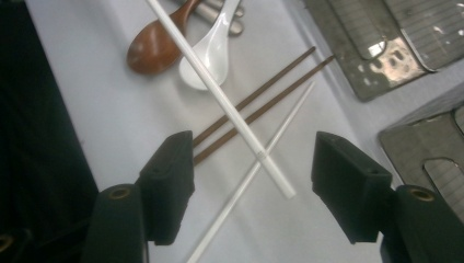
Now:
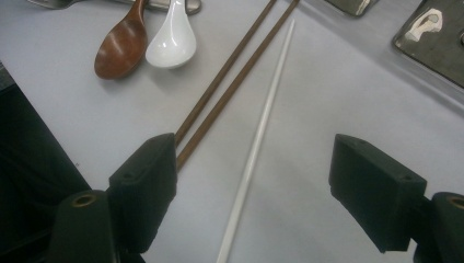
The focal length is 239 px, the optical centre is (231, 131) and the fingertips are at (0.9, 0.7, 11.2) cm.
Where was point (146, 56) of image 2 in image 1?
[178, 67]
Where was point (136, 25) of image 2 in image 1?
[178, 26]
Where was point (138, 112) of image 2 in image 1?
[154, 113]
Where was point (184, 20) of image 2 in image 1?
[224, 43]
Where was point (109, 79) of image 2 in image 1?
[137, 72]
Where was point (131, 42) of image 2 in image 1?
[168, 44]
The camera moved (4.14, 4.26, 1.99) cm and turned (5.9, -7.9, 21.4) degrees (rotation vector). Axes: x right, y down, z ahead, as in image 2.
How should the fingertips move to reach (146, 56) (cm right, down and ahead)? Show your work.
Same point in image 1: (178, 67)
Lens distortion: small
With the camera's turn undone = (178, 67) rotated by (-5.9, 7.9, -21.4) degrees = (197, 110)
Shift in y = 110 - 56 = 54 px
Pixels from centre = 110 - 131 = -21 px
Depth = (focal length * move down - pixels from centre * move ahead) / shift = (239 * 4.26 - (-21) * 1.99) / 54 = (1018.14 - (-41.79)) / 54 = 1059.93 / 54 = 19.6 cm
Right of the camera = (x - centre x) * depth / focal length = (146 - 231) * 19.6 / 239 = -7.0 cm
Down from the camera = (y - centre y) * depth / focal length = (56 - 131) * 19.6 / 239 = -6.2 cm
From the fingertips = (right, down, depth) - fingertips = (-7.0, -6.2, 19.6) - (0.9, 0.7, 11.2) = (-7.9, -6.9, 8.4) cm
Would closing now pinch that exact spot? no
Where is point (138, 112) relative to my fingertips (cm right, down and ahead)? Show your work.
Same point in image 1: (154, 113)
Lens distortion: small
With the camera's turn undone = (154, 113) rotated by (-5.9, 7.9, -21.4) degrees = (191, 160)
Shift in x = 191 - 138 = 53 px
Pixels from centre = 191 - 231 = -40 px
Depth = (focal length * move right - pixels from centre * move ahead) / shift = (239 * 4.14 - (-40) * 1.99) / 53 = (989.46 - (-79.6)) / 53 = 1069.06 / 53 = 20.2 cm
Right of the camera = (x - centre x) * depth / focal length = (138 - 231) * 20.2 / 239 = -7.9 cm
Down from the camera = (y - centre y) * depth / focal length = (112 - 131) * 20.2 / 239 = -1.6 cm
From the fingertips = (right, down, depth) - fingertips = (-7.9, -1.6, 20.2) - (0.9, 0.7, 11.2) = (-8.8, -2.3, 9.0) cm
Would closing now pinch that exact spot? no
